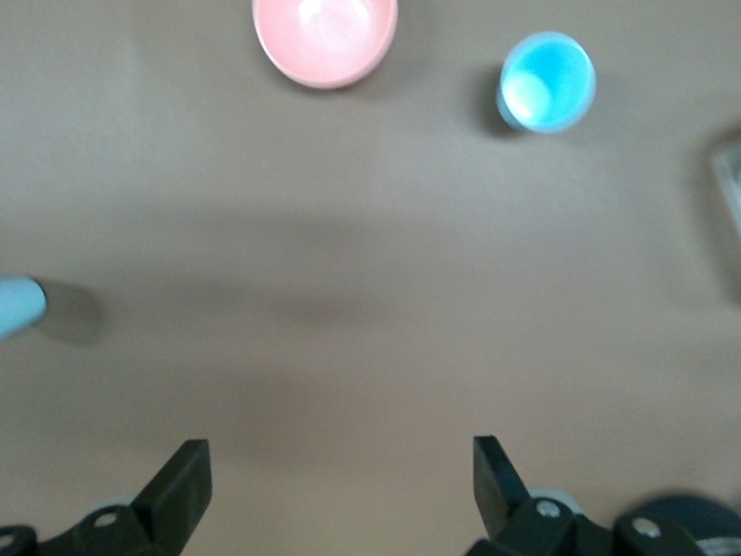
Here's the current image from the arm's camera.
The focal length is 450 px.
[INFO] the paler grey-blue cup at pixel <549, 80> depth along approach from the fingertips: 313 mm
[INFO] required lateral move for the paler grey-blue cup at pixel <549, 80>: right
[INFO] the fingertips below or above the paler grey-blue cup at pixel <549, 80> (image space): below
